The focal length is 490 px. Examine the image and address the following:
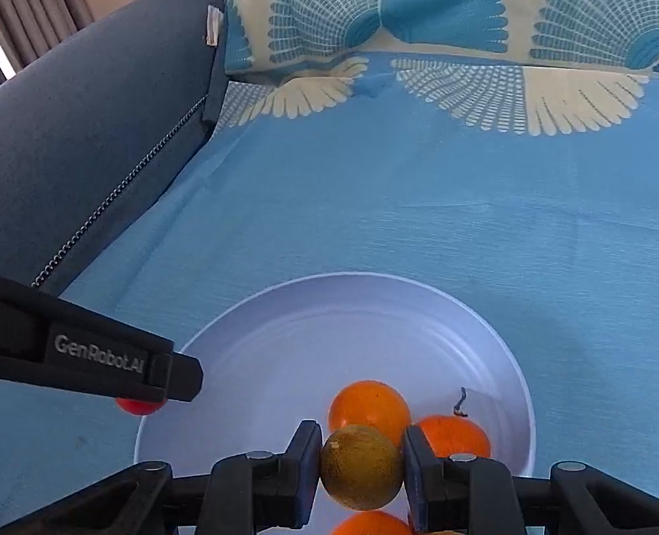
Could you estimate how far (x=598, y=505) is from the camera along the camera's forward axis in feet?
0.219

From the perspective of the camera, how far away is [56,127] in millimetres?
363

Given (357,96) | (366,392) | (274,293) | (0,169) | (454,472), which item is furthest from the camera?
(357,96)

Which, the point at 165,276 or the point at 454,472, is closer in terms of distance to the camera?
the point at 454,472

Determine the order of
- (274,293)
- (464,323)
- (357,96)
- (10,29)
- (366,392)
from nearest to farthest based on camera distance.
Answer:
(366,392) < (464,323) < (274,293) < (357,96) < (10,29)

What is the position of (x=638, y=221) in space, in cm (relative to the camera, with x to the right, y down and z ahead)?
(20.9, -3.7, 28.8)

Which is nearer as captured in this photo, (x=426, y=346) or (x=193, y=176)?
(x=426, y=346)

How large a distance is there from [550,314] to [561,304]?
0.037 feet

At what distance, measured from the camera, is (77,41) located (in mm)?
441

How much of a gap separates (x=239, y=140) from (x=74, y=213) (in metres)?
0.174

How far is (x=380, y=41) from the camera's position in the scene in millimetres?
489

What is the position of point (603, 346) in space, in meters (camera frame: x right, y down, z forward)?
(0.147, 0.040, 0.234)

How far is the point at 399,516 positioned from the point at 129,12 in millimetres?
565

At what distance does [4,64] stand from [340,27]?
1.828ft

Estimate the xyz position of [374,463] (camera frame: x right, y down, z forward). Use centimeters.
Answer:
(1.1, 4.9, 11.6)

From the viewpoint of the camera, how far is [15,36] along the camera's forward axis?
0.680 m

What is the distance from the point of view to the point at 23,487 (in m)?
0.245

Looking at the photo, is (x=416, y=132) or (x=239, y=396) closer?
(x=239, y=396)

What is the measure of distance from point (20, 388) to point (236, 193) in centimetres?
23.2

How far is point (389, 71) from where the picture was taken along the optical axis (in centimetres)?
48.5

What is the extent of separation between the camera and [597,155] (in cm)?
34.4

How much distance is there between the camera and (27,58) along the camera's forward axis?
28.24 inches

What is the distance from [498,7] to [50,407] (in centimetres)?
51.6
